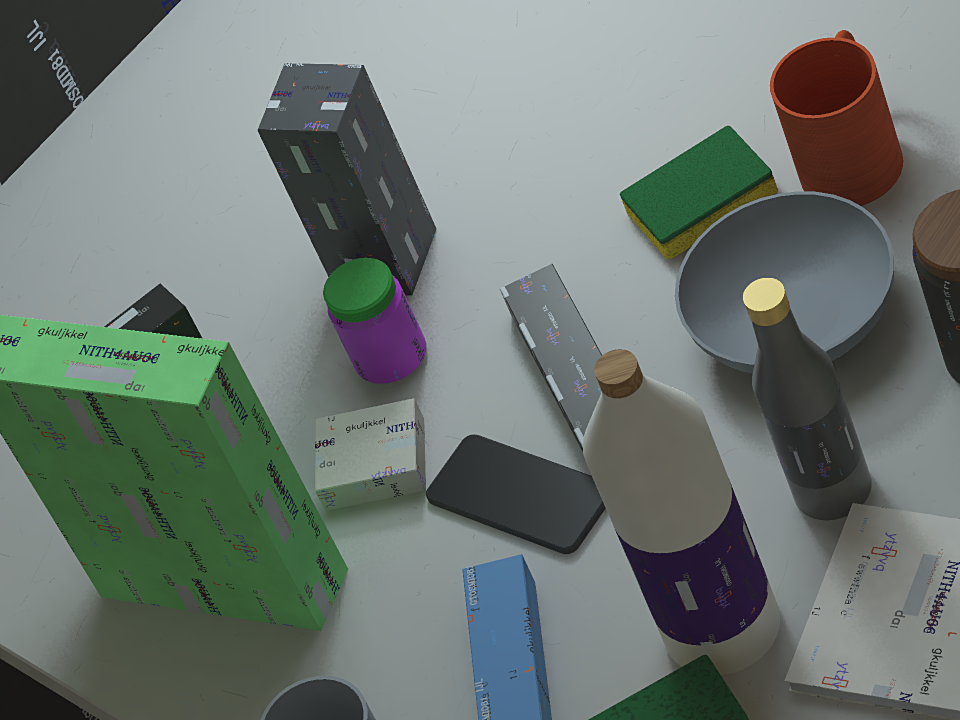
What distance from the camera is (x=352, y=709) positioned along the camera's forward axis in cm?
281.7

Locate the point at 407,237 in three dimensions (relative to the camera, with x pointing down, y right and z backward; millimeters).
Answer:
(-99, -59, -3104)

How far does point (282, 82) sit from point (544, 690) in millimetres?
543

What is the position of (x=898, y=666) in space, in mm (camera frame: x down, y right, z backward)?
(219, 298, -2742)

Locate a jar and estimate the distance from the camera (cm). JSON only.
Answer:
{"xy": [374, 320], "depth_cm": 300.8}

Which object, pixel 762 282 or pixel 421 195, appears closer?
pixel 762 282

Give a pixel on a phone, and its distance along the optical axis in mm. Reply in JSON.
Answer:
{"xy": [518, 494], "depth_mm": 2948}

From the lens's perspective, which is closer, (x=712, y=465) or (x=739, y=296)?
(x=712, y=465)

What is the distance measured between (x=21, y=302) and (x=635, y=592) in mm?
664

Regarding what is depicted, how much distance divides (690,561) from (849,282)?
385mm

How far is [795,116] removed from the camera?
9.759ft

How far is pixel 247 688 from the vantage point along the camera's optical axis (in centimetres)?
291.5

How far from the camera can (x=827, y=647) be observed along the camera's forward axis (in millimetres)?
2770

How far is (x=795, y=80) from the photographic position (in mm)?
3036

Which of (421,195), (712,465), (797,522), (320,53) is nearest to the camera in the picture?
(712,465)

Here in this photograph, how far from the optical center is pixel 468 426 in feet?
9.894

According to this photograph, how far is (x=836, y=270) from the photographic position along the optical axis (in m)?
3.001

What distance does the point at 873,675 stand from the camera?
2744mm

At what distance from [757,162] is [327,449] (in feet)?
1.360
